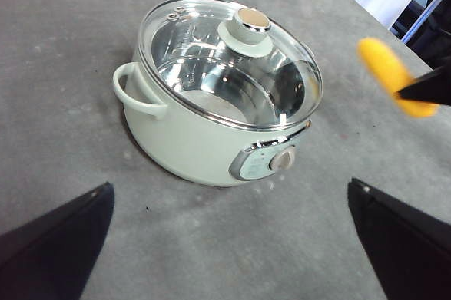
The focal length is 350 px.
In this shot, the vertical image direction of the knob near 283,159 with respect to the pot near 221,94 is down.
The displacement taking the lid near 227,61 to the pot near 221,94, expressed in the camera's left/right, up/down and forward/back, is 0.9 cm to the left, 4.5 cm down and 4.5 cm forward.
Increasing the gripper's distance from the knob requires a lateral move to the left.
